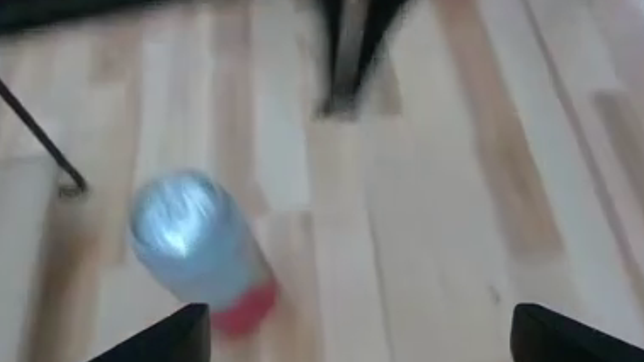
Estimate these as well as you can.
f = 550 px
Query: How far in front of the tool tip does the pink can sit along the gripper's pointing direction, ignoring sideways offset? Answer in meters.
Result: 0.189 m.
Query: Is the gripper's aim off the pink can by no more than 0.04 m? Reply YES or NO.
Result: NO.
